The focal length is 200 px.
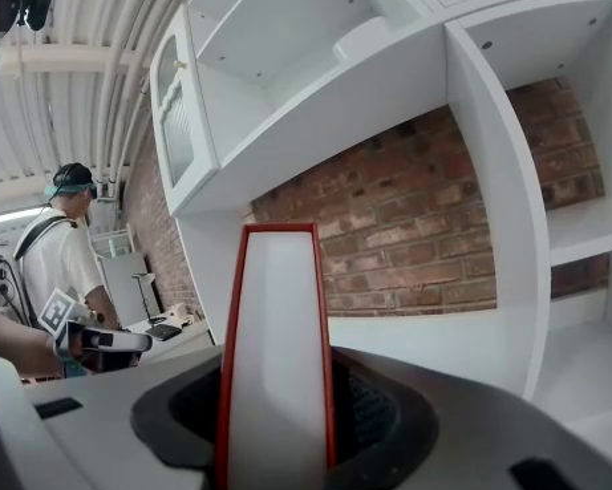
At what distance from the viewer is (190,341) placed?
925 millimetres

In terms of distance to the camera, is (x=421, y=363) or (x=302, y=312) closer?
(x=302, y=312)

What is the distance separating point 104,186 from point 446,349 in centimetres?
366.5

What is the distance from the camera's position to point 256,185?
53.1cm

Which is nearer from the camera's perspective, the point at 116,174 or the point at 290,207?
the point at 290,207

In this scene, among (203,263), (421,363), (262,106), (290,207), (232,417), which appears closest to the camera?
(232,417)

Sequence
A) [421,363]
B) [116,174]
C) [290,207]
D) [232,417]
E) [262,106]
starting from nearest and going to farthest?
[232,417]
[421,363]
[262,106]
[290,207]
[116,174]

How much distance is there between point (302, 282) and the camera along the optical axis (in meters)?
0.096

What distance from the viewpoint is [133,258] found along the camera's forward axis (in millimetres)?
1919

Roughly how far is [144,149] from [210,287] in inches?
78.94

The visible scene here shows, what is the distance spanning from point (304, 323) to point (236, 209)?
0.696 m

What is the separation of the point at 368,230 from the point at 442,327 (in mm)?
300

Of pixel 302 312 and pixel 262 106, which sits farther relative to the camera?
pixel 262 106

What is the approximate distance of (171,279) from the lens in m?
1.623

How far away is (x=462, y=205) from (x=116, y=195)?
382.4 cm

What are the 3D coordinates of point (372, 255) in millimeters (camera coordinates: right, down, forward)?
(184, 29, 547)

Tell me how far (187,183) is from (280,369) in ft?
1.562

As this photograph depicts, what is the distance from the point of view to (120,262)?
177.2 centimetres

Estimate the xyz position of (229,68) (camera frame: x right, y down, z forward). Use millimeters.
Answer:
(-193, -477, 411)

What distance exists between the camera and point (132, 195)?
2.137 metres

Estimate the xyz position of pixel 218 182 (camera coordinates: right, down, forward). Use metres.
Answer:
(-0.193, -0.141, 0.411)

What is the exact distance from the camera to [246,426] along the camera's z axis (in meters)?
0.062

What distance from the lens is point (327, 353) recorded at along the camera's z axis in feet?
0.263
